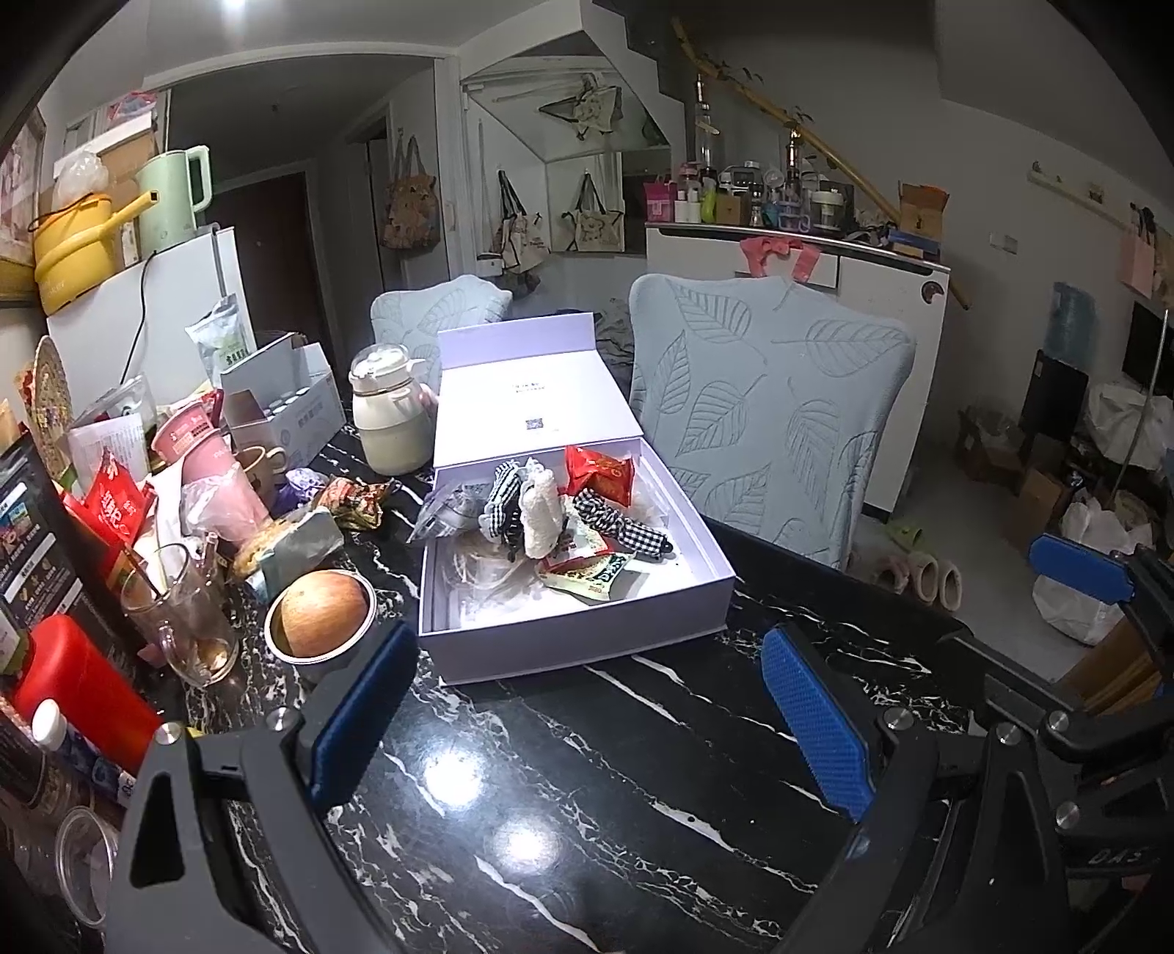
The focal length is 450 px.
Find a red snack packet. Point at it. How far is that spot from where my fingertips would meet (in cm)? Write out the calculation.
Where the fingertips would meet: pixel (584, 613), depth ≈ 13.1 cm
Red snack packet: pixel (598, 473), depth ≈ 40.6 cm
Ahead = object depth - fingertip depth = 40.6 - 13.1 = 27.5 cm
Right of the fingertips ≈ 1.2 cm
Down from the fingertips ≈ -5.5 cm
Distance = sqrt(ahead^2 + right^2 + down^2) = sqrt(27.5^2 + 1.2^2 + (-5.5)^2) = 28.1 cm
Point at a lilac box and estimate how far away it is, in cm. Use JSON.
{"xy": [579, 646], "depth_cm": 30.3}
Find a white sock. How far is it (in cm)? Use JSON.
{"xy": [541, 507], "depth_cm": 34.9}
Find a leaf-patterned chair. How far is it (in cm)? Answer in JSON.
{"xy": [770, 419], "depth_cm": 60.4}
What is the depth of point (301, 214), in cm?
259.2
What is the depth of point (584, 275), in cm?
223.2
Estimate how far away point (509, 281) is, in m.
2.019
